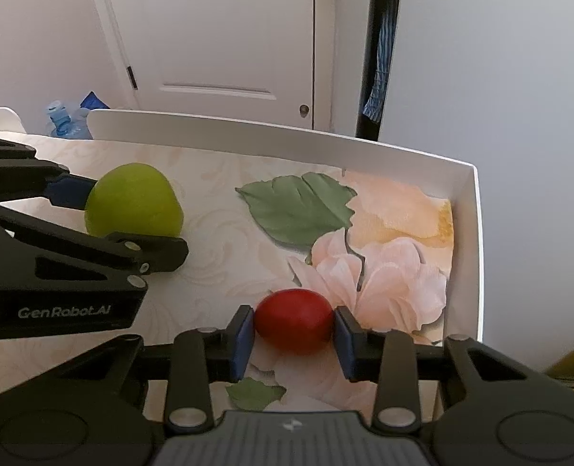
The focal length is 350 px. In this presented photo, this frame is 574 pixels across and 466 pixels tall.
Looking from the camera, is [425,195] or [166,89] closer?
[425,195]

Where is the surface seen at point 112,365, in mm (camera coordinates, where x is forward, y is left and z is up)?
(73, 42, -32)

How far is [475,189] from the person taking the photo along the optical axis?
16.2 cm

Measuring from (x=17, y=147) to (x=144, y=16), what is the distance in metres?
1.185

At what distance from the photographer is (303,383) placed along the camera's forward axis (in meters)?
0.150

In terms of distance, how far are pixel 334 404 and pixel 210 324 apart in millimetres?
71

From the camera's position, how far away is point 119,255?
0.399 ft

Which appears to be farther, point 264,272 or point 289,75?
point 289,75

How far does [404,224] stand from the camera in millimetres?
187

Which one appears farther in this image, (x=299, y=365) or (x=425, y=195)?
(x=425, y=195)

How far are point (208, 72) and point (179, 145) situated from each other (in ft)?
3.622

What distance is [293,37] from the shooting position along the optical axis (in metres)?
0.982

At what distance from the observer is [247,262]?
189 mm

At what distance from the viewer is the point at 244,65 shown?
1.117 m

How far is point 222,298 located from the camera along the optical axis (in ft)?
0.582

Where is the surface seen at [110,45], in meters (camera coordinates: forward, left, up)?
(1.127, 0.691, 0.735)

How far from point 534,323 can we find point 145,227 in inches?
21.82

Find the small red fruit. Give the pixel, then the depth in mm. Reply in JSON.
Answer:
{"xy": [294, 321], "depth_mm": 129}
